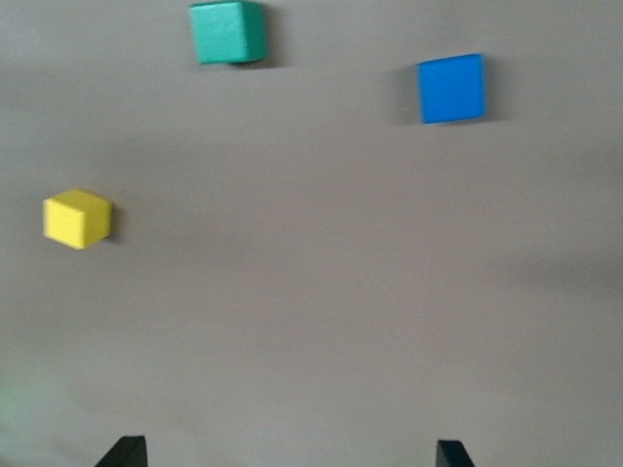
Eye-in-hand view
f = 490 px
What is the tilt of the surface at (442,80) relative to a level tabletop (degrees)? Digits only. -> 6
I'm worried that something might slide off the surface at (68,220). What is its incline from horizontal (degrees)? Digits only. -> 4
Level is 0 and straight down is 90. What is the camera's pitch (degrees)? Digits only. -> 63
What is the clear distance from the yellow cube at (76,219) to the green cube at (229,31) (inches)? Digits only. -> 9
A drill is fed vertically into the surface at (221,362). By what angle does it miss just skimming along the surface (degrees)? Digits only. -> 90
